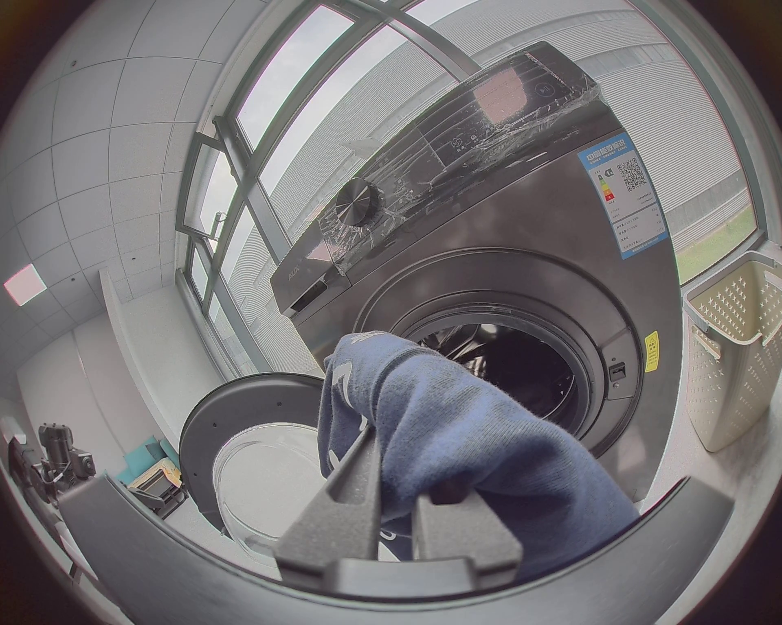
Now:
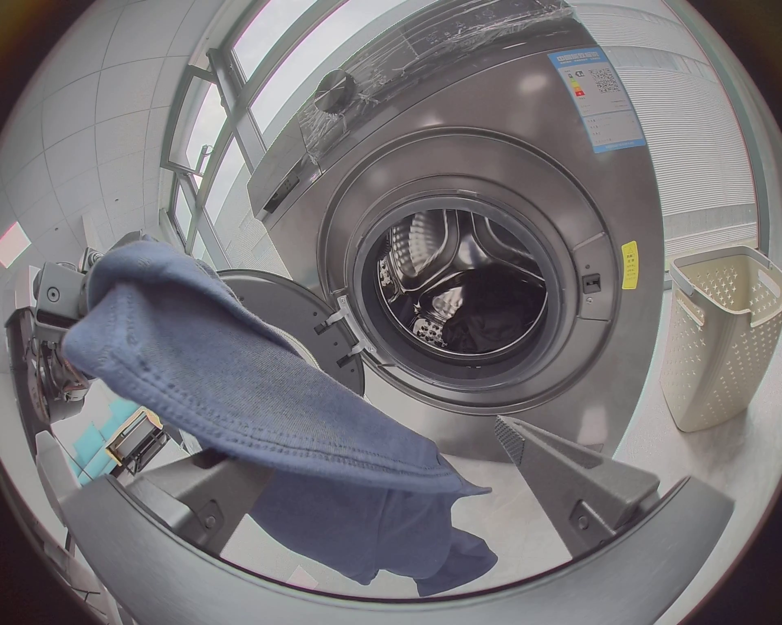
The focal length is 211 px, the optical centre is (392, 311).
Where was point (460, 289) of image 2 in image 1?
[484, 358]
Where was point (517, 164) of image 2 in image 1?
[547, 278]
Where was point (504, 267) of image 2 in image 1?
[526, 334]
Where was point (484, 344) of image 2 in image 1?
hidden
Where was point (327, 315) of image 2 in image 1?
hidden
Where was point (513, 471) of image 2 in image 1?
hidden
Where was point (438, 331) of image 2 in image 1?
hidden
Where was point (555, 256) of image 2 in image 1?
[583, 355]
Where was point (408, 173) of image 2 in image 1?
[439, 289]
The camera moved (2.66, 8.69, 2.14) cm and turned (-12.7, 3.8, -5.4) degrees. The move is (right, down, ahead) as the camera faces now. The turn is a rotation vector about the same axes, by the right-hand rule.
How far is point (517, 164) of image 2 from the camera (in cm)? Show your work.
In image 1: (547, 278)
Lens distortion: too large to triangulate
Depth: about 16.6 cm
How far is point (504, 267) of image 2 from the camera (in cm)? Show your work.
In image 1: (526, 334)
Lens distortion: too large to triangulate
Depth: about 48.2 cm
